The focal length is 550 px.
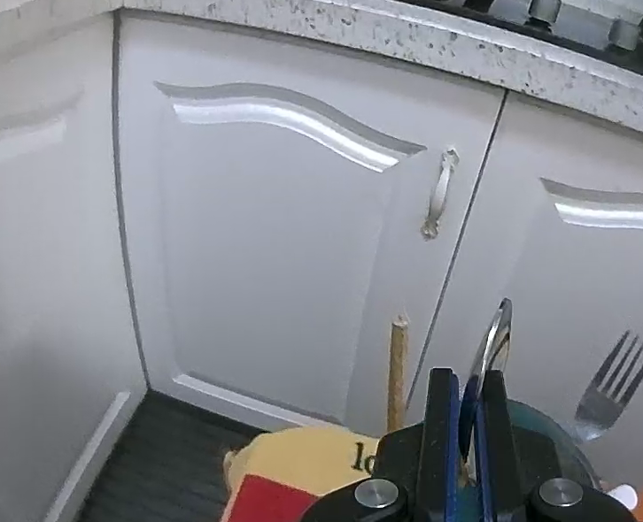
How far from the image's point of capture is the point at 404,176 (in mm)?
577

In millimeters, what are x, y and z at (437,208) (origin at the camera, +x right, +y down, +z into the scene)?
(122, -56, 565)

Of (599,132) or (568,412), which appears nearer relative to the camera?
(599,132)

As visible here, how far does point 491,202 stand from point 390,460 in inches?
20.12

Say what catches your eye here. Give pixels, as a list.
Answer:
- silver fork [615,379]

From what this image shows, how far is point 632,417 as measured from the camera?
67.7cm

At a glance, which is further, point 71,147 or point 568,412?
point 568,412

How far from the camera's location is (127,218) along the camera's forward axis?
743mm

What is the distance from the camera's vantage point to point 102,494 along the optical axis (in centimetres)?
82.2

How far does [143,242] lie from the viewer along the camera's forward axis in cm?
75.9

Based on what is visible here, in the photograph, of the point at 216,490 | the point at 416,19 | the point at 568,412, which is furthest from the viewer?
the point at 216,490

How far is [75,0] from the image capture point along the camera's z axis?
0.462 m

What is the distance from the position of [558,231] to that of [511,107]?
0.502 ft

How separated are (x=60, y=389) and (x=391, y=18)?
0.620 m

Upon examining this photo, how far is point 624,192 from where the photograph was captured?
0.508m

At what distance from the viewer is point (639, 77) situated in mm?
468

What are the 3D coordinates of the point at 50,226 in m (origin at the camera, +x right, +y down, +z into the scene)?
(-0.326, -0.038, 0.590)

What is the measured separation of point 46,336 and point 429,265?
0.492 m
